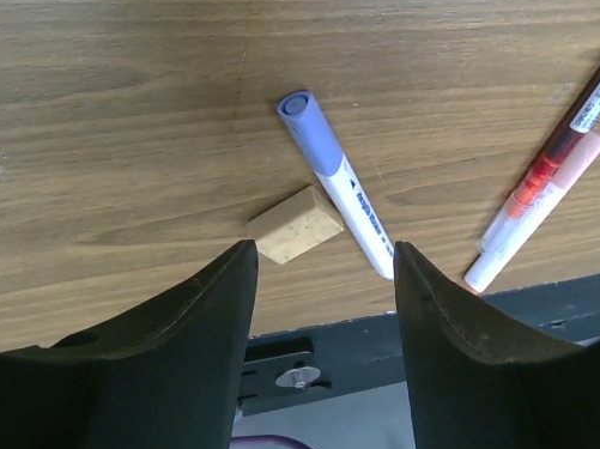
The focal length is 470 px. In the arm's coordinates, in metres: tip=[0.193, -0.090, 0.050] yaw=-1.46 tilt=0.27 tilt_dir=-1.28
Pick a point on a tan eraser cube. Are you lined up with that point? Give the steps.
Tan eraser cube: pixel (305, 220)
Going straight down, the gripper lands at: (298, 165)
Error right in the image ~ -0.001 m
Error up in the image ~ -0.019 m
Image right, in the arm's axes = (cos(yaw), sin(yaw)) = (cos(-1.46), sin(-1.46)) = (0.111, -0.994)
Image up, in the arm's axes = (-sin(yaw), cos(yaw)) = (0.994, 0.111)
Move = error right * image right + error up * image up = -0.001 * (0.111, -0.994) + (-0.019) * (0.994, 0.111) = (-0.019, -0.001) m
Goal = tip + move = (0.193, -0.090) + (-0.019, -0.001) = (0.174, -0.091) m
Length of the move = sqrt((-0.019)**2 + (-0.001)**2) = 0.019 m
Lined up (within 0.02 m)? 0.019 < 0.02, so yes
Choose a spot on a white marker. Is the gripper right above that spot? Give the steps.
White marker: pixel (300, 110)
Going straight down, the gripper lands at: (298, 165)
Error right in the image ~ 0.001 m
Error up in the image ~ 0.032 m
Image right, in the arm's axes = (cos(yaw), sin(yaw)) = (cos(-1.46), sin(-1.46)) = (0.111, -0.994)
Image up, in the arm's axes = (-sin(yaw), cos(yaw)) = (0.994, 0.111)
Move = error right * image right + error up * image up = 0.001 * (0.111, -0.994) + 0.032 * (0.994, 0.111) = (0.032, 0.003) m
Goal = tip + move = (0.193, -0.090) + (0.032, 0.003) = (0.225, -0.087) m
Length of the move = sqrt(0.032**2 + 0.003**2) = 0.032 m
Lined up (within 0.02 m)? 0.032 >= 0.02, so no
